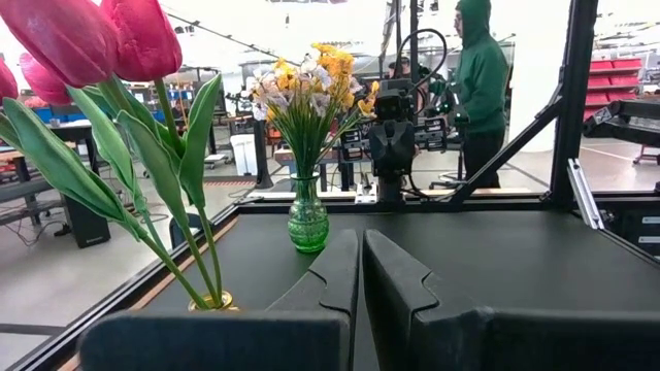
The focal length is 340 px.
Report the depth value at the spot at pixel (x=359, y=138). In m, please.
Approximately 0.611 m

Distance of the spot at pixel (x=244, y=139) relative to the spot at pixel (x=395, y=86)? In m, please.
Approximately 5.074 m

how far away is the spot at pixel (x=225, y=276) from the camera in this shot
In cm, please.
Approximately 53.9 cm

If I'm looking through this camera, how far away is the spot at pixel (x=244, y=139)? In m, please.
Approximately 5.428 m

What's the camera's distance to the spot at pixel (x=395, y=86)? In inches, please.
Approximately 24.8 in

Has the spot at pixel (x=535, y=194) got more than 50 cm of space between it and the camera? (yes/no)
Yes

